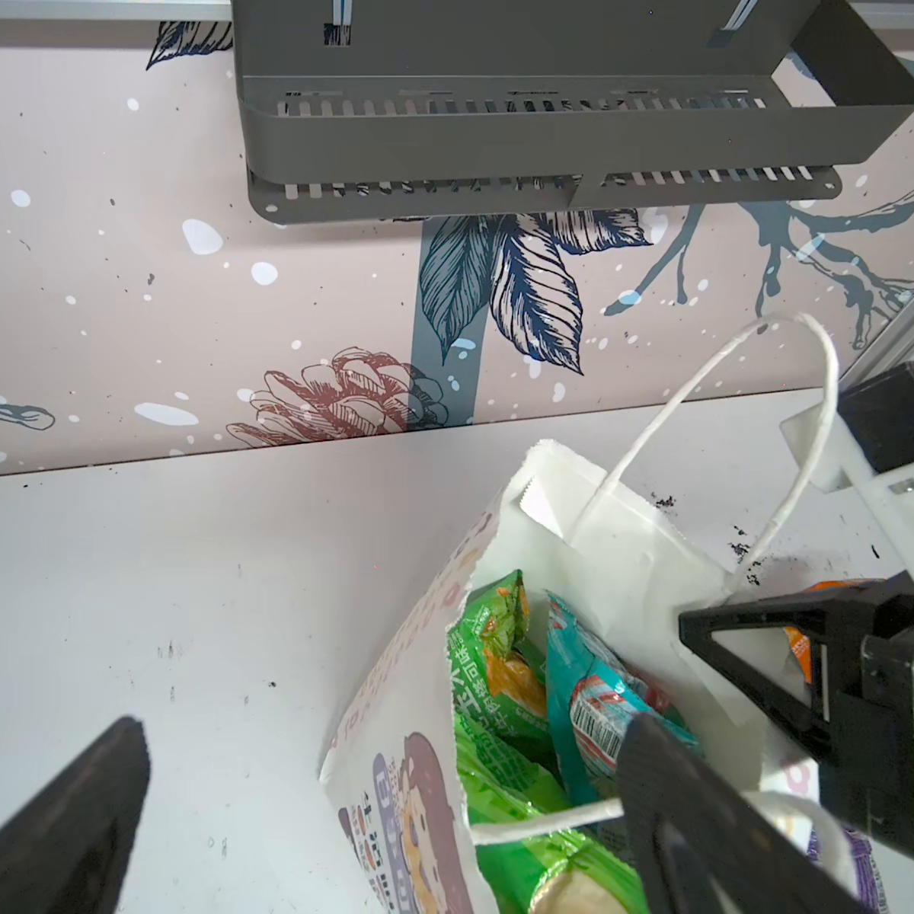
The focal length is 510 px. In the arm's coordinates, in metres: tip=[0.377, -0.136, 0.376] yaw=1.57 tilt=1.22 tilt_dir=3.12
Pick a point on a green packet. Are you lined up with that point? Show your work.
Green packet: pixel (498, 680)
Spot straight below the gripper: (351, 905)
Gap right in the picture ≈ 0.092 m
Gap up in the picture ≈ 0.099 m
Picture right, in the arm's axes = (cos(yaw), sin(yaw)) = (cos(1.57), sin(1.57)) = (0.001, 1.000)
Picture up, in the arm's axes = (-sin(yaw), cos(yaw)) = (-1.000, 0.001)
Move = gap right · picture right + gap up · picture up = 0.092 · (0.001, 1.000) + 0.099 · (-1.000, 0.001) = (-0.099, 0.092) m
New position = tip + move = (0.377, -0.136) + (-0.099, 0.092) = (0.278, -0.044) m
Distance to move = √((-0.099)² + 0.092²) = 0.135 m
Lined up (within 0.02 m)? 0.135 ≥ 0.02, so no
